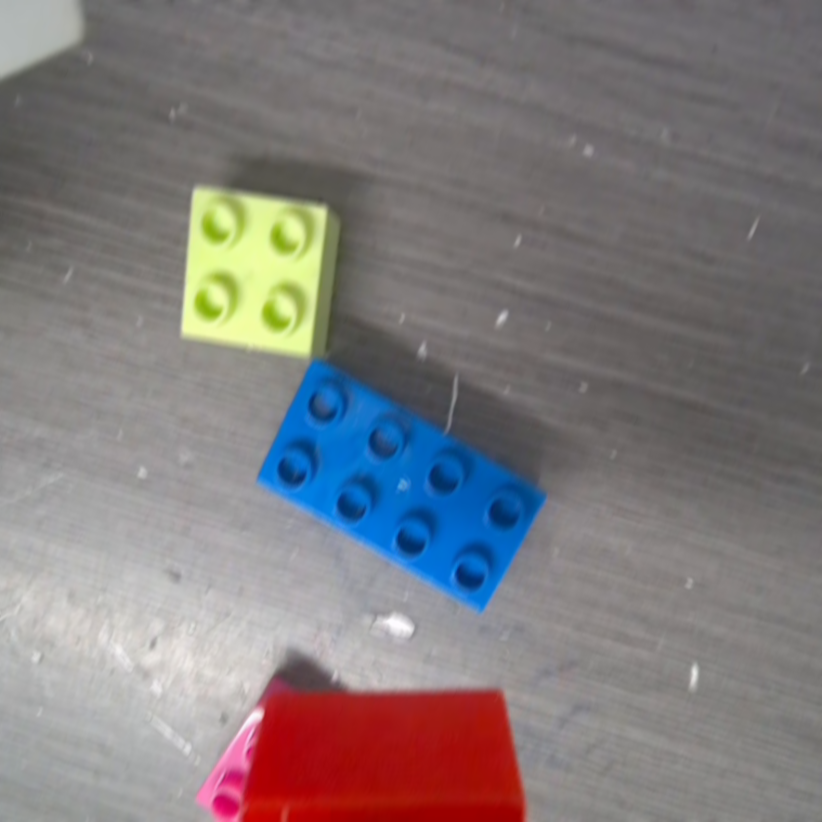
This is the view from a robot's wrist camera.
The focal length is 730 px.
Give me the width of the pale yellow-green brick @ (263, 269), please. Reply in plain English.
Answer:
A grasp on the pale yellow-green brick @ (263, 269) requires a jaw opening of about 1.4 inches.
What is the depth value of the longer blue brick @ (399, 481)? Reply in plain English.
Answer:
In this image, the depth of the longer blue brick @ (399, 481) is roughly 6.8 inches.
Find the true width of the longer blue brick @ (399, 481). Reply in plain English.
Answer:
The longer blue brick @ (399, 481) is roughly 1.2 inches across.
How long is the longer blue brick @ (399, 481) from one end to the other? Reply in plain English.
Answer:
Measured along its longest side, the longer blue brick @ (399, 481) is about 2.5 inches.
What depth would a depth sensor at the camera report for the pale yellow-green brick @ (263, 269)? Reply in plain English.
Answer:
The estimated depth of the pale yellow-green brick @ (263, 269) from the camera is 6.6 inches.
